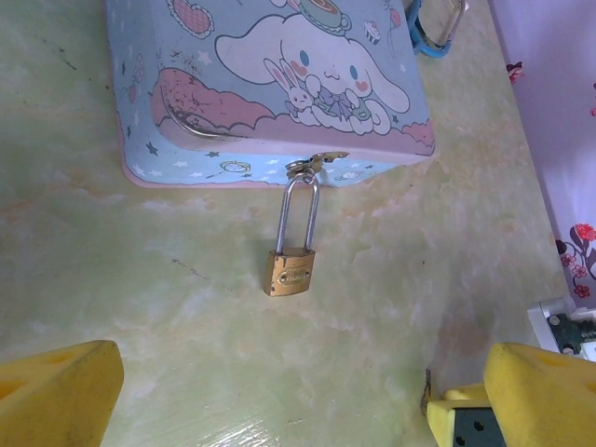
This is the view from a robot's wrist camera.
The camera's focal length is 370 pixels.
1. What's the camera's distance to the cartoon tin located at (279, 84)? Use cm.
16.3
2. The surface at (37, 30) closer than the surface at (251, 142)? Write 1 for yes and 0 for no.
0
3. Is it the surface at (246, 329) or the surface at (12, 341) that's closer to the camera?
surface at (12, 341)
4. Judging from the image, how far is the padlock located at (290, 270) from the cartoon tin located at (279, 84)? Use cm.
10.2
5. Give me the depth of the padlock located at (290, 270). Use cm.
21.2
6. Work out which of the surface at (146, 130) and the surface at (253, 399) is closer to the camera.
surface at (146, 130)
